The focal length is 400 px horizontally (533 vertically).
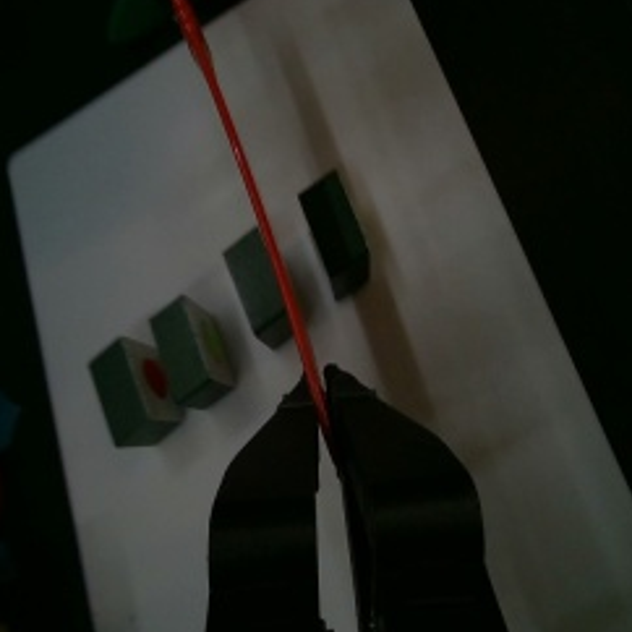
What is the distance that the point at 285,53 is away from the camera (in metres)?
0.255

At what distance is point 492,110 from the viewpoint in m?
0.223

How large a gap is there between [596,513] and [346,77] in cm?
21.7

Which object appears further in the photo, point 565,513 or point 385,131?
point 385,131

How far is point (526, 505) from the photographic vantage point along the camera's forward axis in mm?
188

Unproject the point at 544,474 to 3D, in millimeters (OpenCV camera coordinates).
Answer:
(108, 56, 189)

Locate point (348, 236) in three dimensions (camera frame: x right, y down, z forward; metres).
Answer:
(0.015, -0.028, 0.189)

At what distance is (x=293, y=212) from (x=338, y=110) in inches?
2.12

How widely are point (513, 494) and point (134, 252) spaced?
0.782 feet

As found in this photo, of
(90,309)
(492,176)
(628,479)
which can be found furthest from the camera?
(90,309)

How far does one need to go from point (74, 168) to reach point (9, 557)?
0.614 feet

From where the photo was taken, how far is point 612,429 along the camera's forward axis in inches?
7.34

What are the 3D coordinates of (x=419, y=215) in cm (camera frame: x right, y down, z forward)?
(5.7, -4.1, 22.2)

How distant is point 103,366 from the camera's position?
0.650 ft

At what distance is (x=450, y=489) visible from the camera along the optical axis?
0.244ft

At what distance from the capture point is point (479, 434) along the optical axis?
197 mm

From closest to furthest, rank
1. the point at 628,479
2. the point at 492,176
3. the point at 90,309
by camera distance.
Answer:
1. the point at 628,479
2. the point at 492,176
3. the point at 90,309

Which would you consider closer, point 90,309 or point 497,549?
point 497,549

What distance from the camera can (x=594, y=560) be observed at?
0.589 feet

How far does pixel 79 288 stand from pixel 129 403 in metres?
0.100

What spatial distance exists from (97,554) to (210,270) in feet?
0.453

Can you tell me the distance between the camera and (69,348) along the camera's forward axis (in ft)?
0.824
